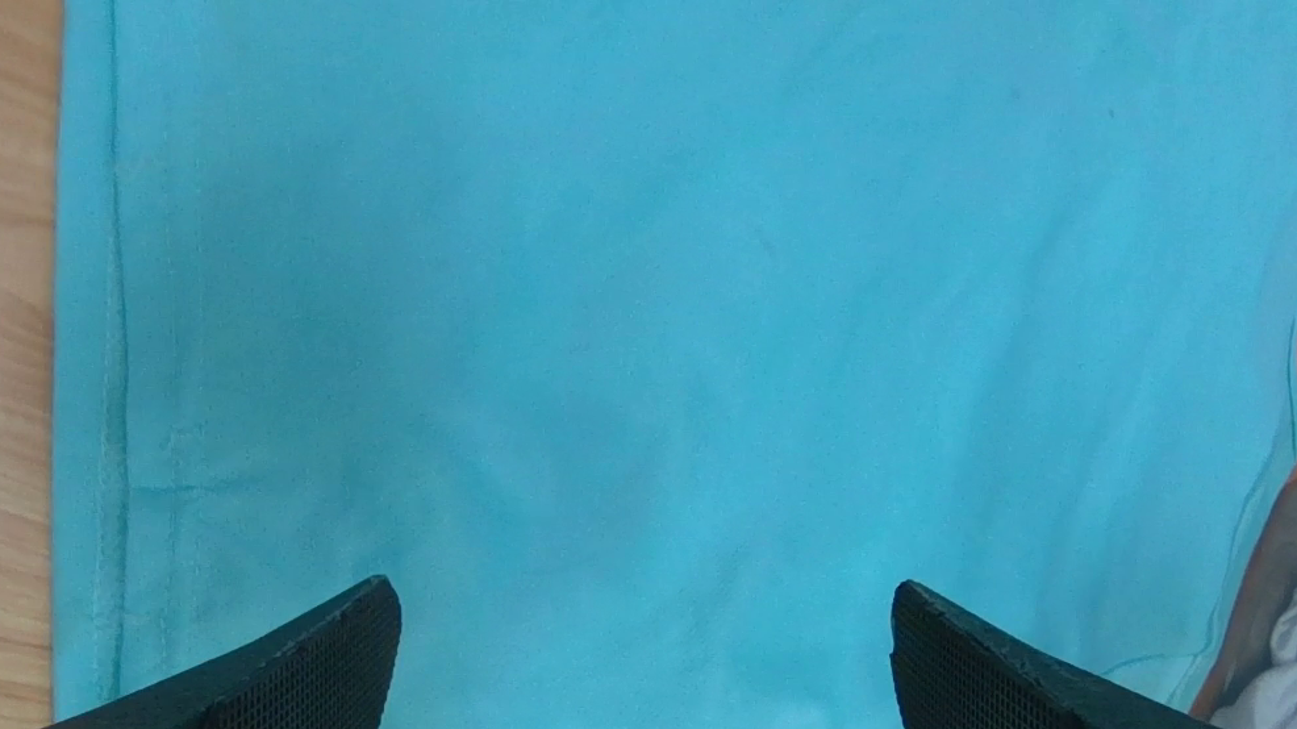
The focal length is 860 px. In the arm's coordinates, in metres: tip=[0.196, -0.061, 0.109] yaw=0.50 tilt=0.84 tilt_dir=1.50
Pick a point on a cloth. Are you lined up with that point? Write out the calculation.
Cloth: pixel (655, 320)
Where the gripper would land if lowered straight down: (449, 486)
Gap right in the picture ≈ 0.066 m
Gap up in the picture ≈ 0.046 m
Picture right, in the arm's axes = (cos(yaw), sin(yaw)) = (cos(0.50), sin(0.50)) = (0.878, 0.479)
Picture up, in the arm's axes = (-sin(yaw), cos(yaw)) = (-0.479, 0.878)
Move = gap right · picture right + gap up · picture up = 0.066 · (0.878, 0.479) + 0.046 · (-0.479, 0.878) = (0.036, 0.072) m
New position = tip + move = (0.196, -0.061) + (0.036, 0.072) = (0.232, 0.011) m
Length of the move = √(0.036² + 0.072²) = 0.080 m
Lined up (within 0.02 m)? 0.080 ≥ 0.02, so no
